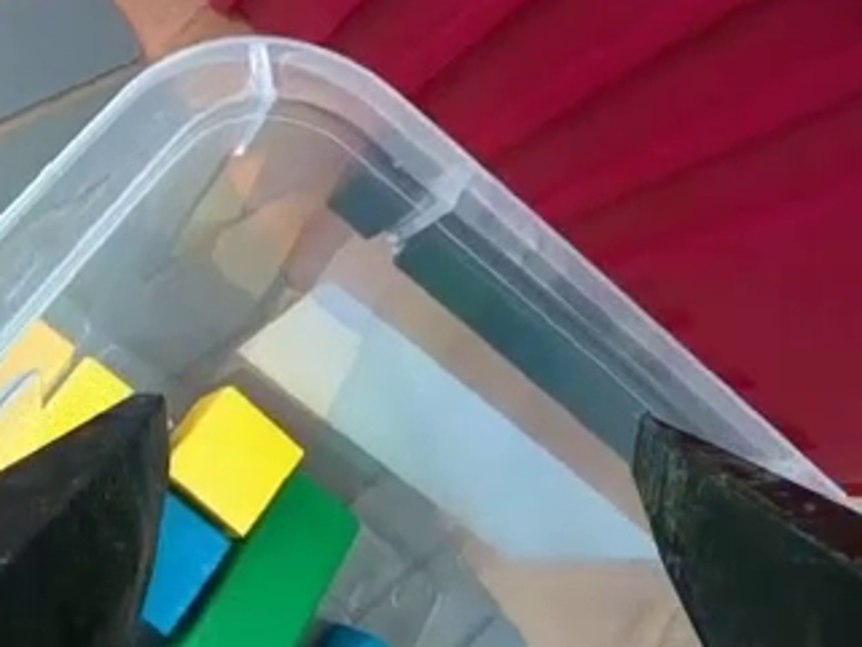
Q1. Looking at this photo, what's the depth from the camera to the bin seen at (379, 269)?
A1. 17.3 centimeters

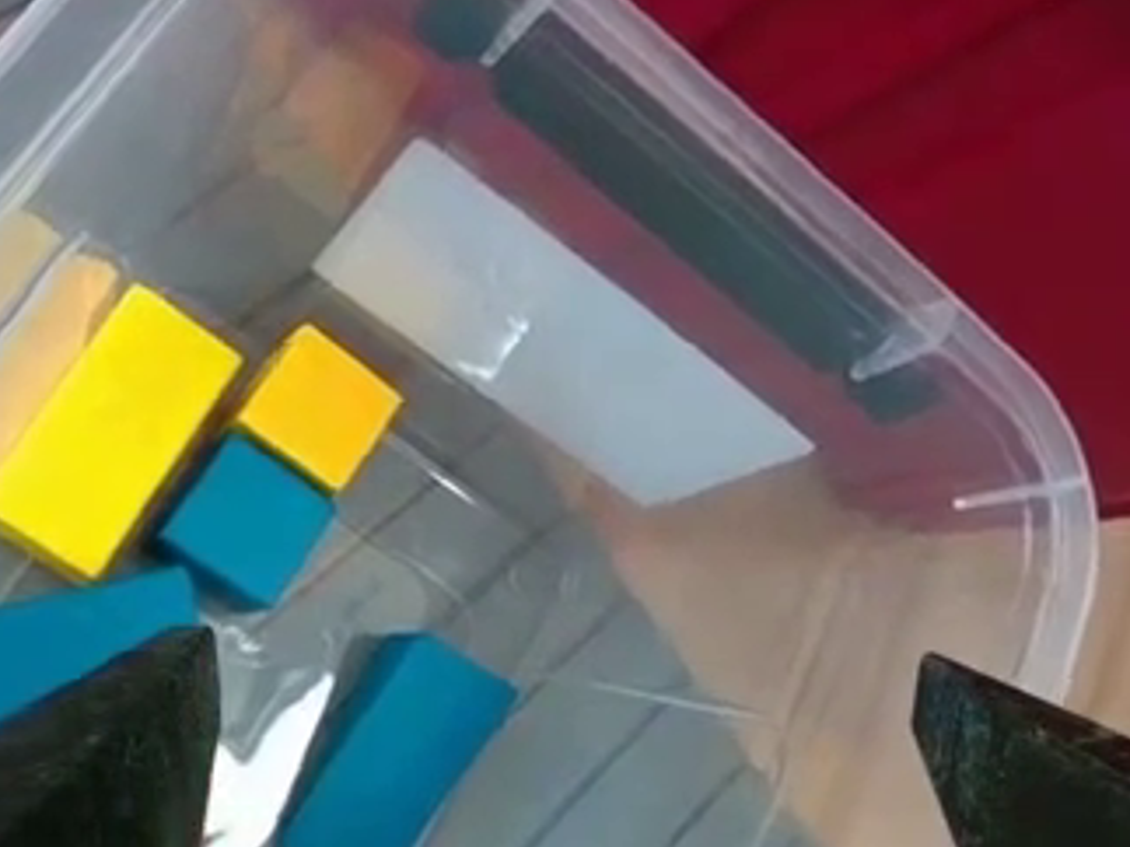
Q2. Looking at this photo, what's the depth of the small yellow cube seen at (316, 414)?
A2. 28.4 centimeters

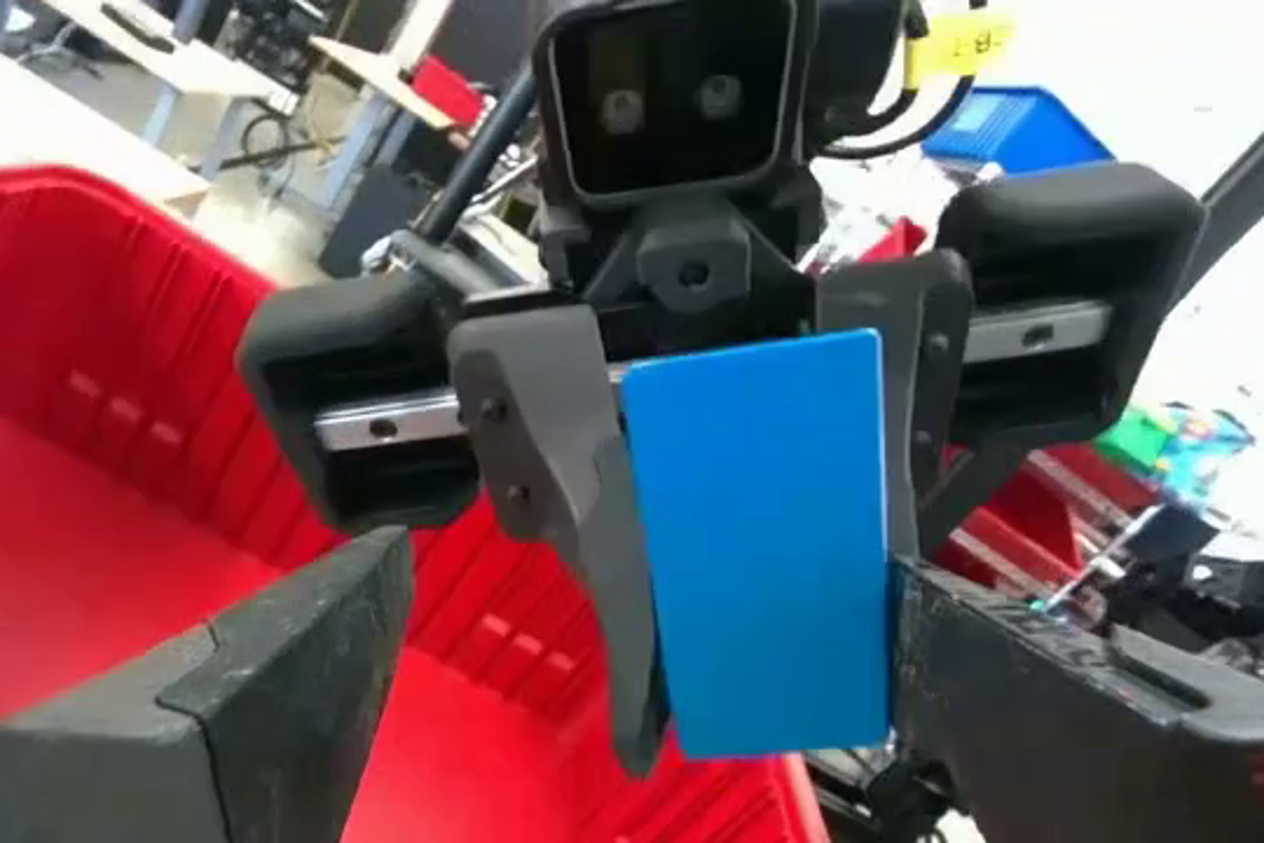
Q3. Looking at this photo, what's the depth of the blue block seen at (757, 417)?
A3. 9.4 centimeters

